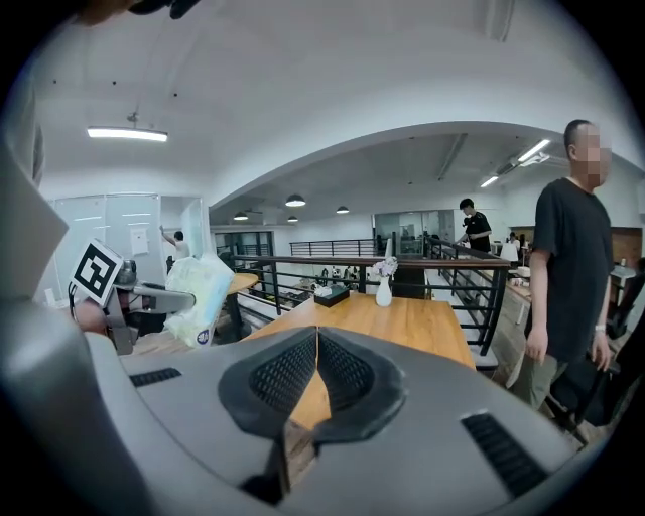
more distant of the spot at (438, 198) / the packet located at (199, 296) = the spot at (438, 198)
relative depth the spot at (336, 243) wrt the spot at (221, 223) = 239 centimetres
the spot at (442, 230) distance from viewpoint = 605 centimetres
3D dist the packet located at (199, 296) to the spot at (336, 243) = 779 centimetres
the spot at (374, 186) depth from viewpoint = 637 centimetres
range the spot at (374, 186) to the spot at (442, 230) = 386 centimetres
